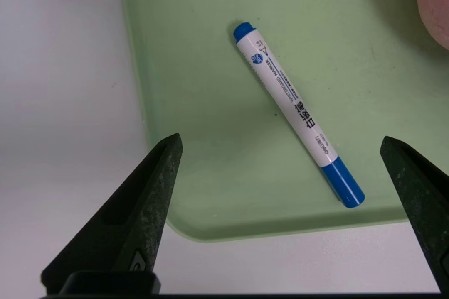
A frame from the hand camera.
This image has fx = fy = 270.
**The length of the white marker at column 292, row 109 is what?
A) 232 mm
B) 146 mm
C) 370 mm
D) 589 mm**
B

**What's the minimum gripper opening that fits around the white marker at column 292, row 109?
A) 26 mm
B) 47 mm
C) 14 mm
D) 86 mm**
C

**what is distance of the white marker at column 292, row 109 to the camera
A) 107 mm
B) 286 mm
C) 66 mm
D) 175 mm**
D

